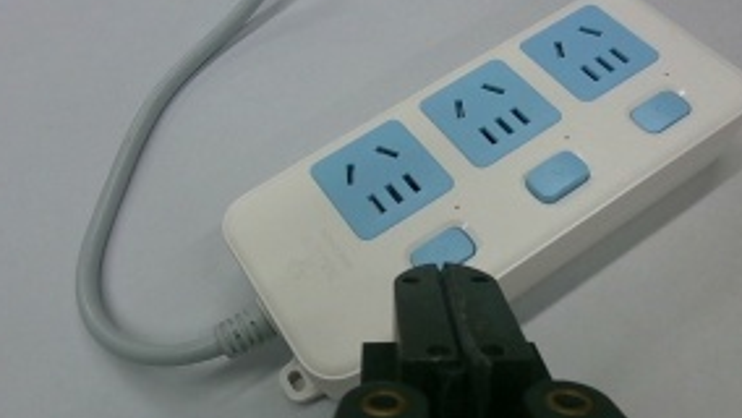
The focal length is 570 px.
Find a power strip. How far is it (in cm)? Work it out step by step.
Pixel: (531, 150)
Edge pixels: (266, 311), (711, 51)
Apparent size = sqrt((711 - 266)^2 + (311 - 51)^2) = 515 px
Actual size ≈ 16.7 cm
Distance from the camera = focal length * actual size / apparent size = 570 * 16.7 / 515 = 18.5 cm
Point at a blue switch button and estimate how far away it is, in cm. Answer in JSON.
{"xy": [450, 249], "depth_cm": 16.4}
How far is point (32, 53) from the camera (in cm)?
26.3
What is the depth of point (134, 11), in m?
0.270
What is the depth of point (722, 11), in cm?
23.7
